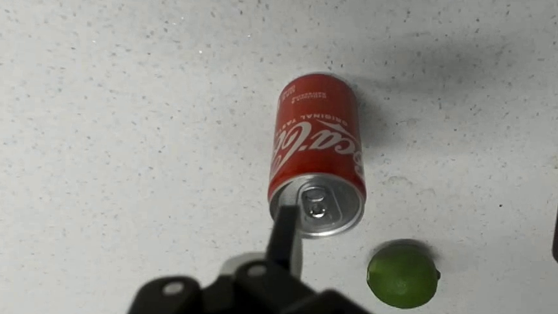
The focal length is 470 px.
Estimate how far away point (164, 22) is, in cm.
29.6
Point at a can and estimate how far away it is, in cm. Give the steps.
Pixel: (316, 128)
Edge pixels: (272, 155), (362, 155)
Size in the image = 362 - 272 = 90 px
True size: about 5.3 cm
Depth = focal length * true size / size in the image = 470 * 5.3 / 90 = 27.7 cm
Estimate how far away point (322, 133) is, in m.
0.278
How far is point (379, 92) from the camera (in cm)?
33.4
